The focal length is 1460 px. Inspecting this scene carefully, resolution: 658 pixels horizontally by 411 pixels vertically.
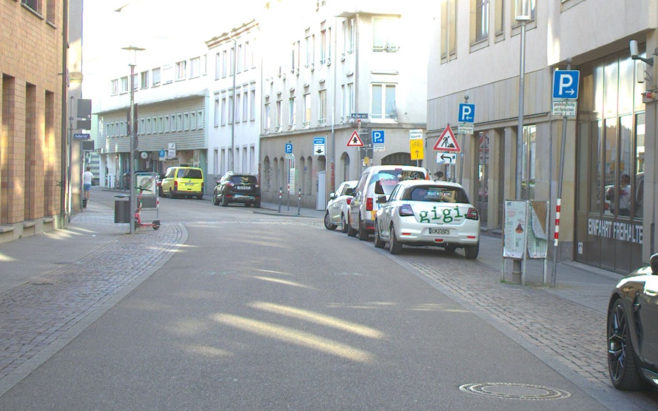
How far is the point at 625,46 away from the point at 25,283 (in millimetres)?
12848

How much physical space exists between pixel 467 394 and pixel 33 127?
78.1ft

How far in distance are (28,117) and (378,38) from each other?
27938mm

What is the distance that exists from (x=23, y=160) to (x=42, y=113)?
10.6 ft

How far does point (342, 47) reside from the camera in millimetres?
63092

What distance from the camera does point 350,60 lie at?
2404 inches

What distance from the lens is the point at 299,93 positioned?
72.4m

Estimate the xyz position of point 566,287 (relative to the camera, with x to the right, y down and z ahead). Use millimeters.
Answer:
(3282, 1129, 20218)

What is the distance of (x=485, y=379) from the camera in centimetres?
1063

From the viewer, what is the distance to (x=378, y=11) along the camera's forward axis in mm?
57876

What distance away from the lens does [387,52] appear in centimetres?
5810

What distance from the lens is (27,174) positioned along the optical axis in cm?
3178

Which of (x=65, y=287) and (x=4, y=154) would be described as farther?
(x=4, y=154)

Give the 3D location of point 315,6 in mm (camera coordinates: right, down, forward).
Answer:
(-638, -9227, 68275)

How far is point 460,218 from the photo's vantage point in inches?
1117

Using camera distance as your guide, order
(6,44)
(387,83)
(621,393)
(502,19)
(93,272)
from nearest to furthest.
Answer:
(621,393) < (93,272) < (6,44) < (502,19) < (387,83)

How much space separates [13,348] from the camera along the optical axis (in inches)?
493

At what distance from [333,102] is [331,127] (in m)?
1.10

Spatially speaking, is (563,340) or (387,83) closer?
(563,340)

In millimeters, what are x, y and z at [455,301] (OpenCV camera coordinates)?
(1473, 1107, 16962)

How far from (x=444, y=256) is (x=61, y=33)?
1394cm

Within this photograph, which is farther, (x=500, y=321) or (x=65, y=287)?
(x=65, y=287)

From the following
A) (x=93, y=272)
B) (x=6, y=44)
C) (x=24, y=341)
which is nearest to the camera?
(x=24, y=341)
